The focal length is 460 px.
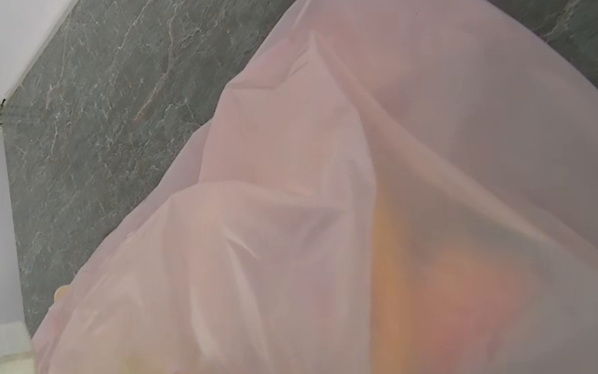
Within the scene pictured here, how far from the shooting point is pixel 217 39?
0.382 m

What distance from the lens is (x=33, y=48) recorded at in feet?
2.071

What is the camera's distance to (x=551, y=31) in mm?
257

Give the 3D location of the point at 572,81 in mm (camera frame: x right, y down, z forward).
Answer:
(118, -44, 249)

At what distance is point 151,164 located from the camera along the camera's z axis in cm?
43.6

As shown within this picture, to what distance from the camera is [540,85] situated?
0.830 feet

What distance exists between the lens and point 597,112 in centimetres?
24.4

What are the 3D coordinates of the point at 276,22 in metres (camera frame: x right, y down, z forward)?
(-0.020, -0.113, 0.347)

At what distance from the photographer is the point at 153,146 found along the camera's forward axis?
0.434 metres

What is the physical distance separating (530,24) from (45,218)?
56.9 centimetres

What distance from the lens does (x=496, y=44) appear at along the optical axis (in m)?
0.260

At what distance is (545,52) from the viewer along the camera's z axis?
0.254 meters

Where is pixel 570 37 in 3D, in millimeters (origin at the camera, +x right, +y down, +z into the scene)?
(119, -64, 254)
